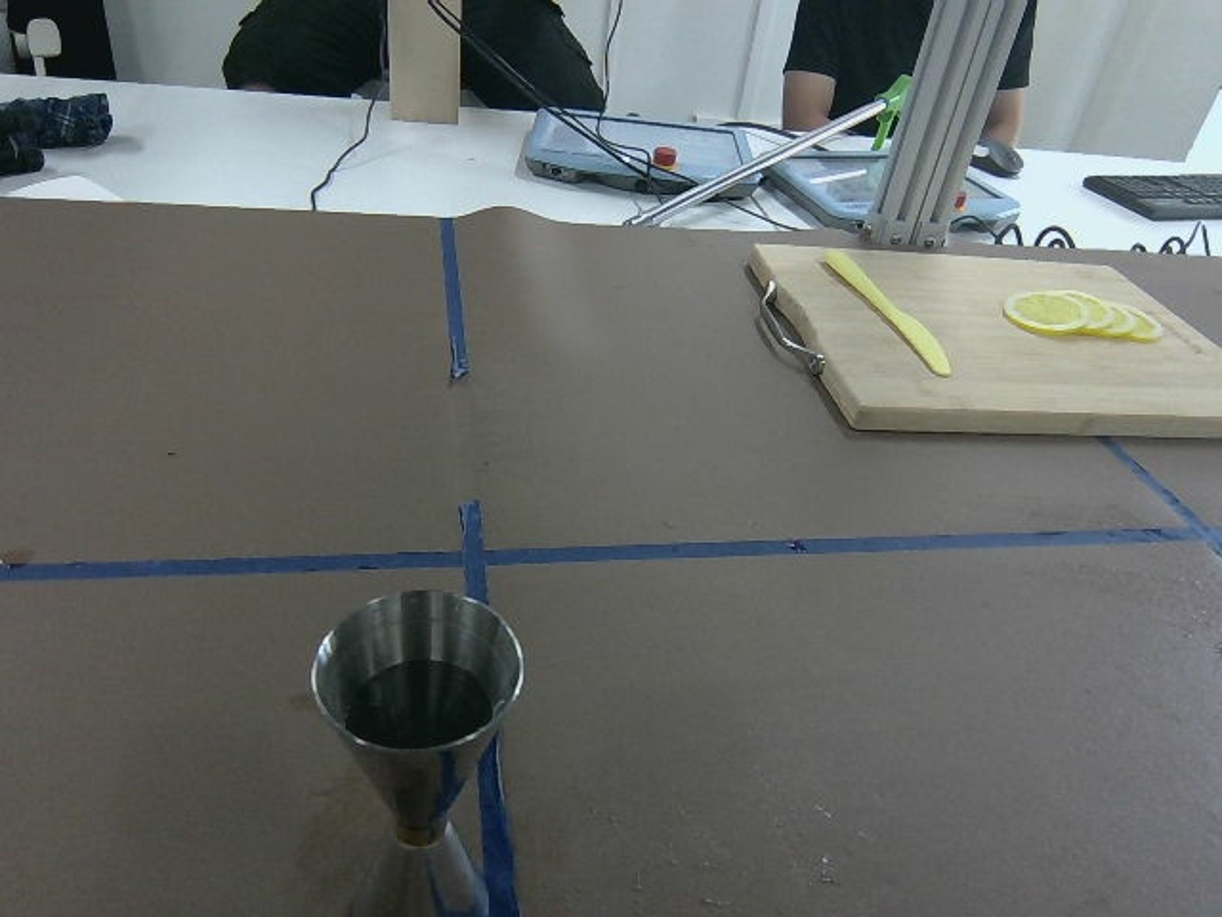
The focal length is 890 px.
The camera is 28.0 cm above the table.
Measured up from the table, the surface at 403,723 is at 8.4 cm.
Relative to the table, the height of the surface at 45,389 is 0.0 cm.
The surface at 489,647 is 10.9 cm above the table.
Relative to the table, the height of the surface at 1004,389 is 1.8 cm.
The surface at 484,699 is 9.6 cm above the table.
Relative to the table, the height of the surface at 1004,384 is 1.7 cm.
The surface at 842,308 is 1.9 cm above the table.
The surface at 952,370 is 1.8 cm above the table.
